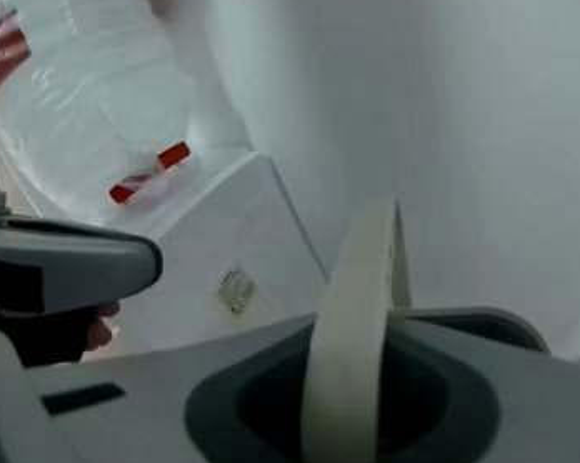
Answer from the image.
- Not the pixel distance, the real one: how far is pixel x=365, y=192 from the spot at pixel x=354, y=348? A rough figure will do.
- roughly 277 mm
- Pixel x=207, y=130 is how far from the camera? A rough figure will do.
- roughly 387 mm
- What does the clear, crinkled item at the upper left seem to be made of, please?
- Thin, transparent plastic
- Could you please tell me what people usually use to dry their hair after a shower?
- A towel or a hair dryer
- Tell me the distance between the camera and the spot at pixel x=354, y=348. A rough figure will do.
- roughly 78 mm
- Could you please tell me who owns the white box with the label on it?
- I can't tell from the photo who owns the white box.
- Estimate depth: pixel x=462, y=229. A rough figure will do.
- roughly 282 mm
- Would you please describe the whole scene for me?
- Grey and dark parts of the gripper fill the bottom of the view, with a pale upright strip rising near the middle. Behind them are a white box-like object with a small printed label and a clear, crinkled item with red parts, next to a plain pale surface. A few fingertips can be seen at the lower left.
